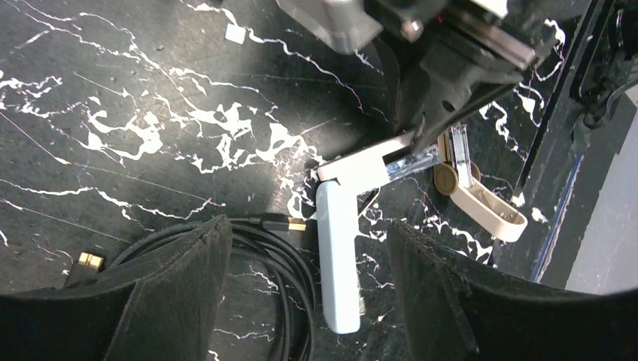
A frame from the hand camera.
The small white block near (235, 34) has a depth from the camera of 21 cm.
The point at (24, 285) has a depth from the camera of 18 cm.
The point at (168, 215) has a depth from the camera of 21 cm.
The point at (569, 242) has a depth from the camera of 36 cm.
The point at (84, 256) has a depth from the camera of 19 cm.
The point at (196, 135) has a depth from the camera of 21 cm.
